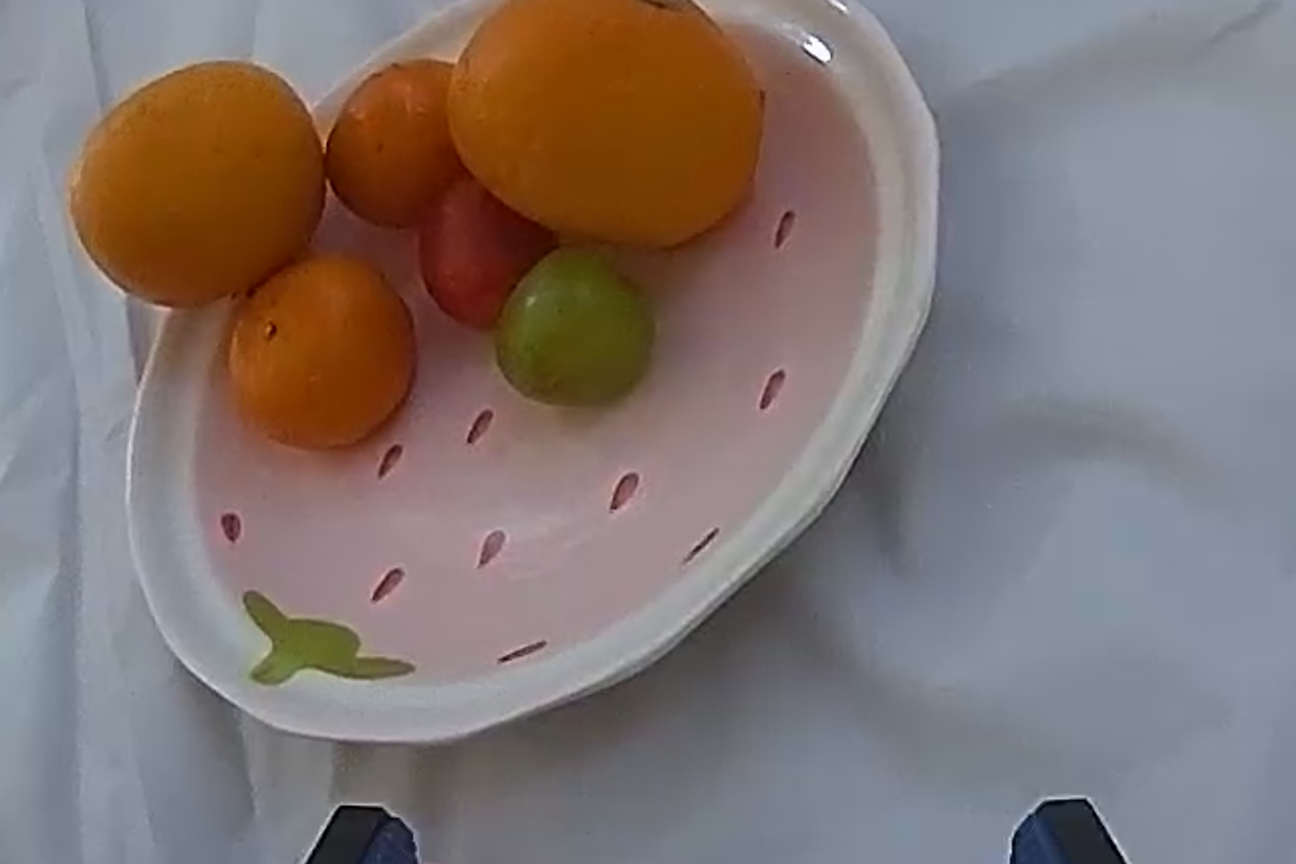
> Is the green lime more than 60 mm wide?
no
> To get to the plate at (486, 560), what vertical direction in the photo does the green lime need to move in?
down
